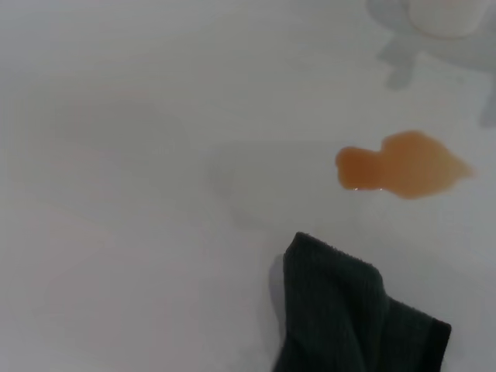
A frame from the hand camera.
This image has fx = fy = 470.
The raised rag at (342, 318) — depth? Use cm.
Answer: 22 centimetres
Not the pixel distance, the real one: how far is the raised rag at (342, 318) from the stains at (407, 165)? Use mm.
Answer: 117 millimetres
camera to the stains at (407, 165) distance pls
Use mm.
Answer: 294 millimetres
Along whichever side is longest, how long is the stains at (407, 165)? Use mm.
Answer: 76 millimetres
